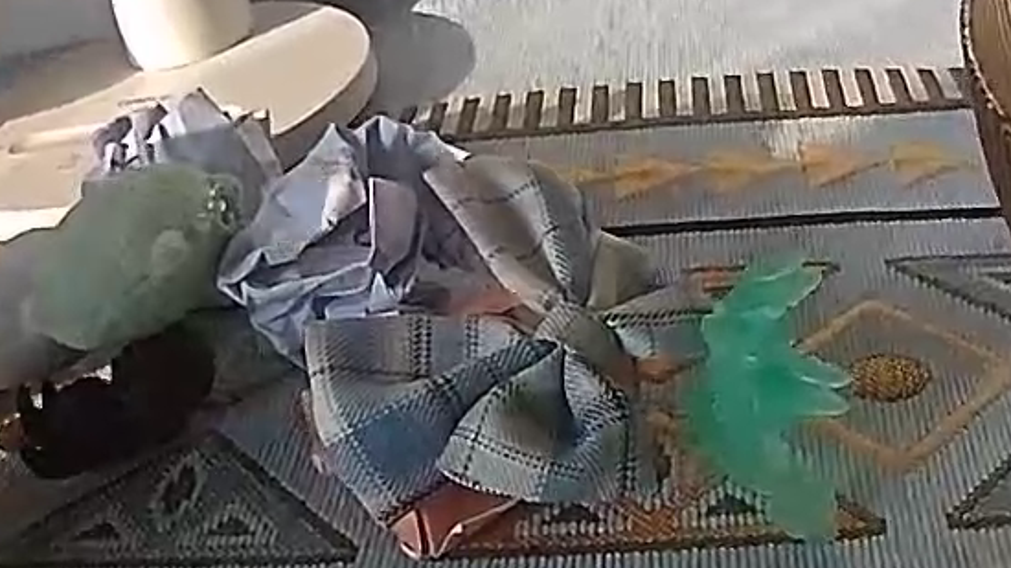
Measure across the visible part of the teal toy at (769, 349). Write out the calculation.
Real size ≈ 4.5 cm
Opposite edges: (751, 506), (781, 258)
Apparent size = √((781 − 751)² + (506 − 258)²) = 250 px
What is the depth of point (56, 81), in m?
0.402
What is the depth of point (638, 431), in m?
0.204
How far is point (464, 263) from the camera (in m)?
0.225
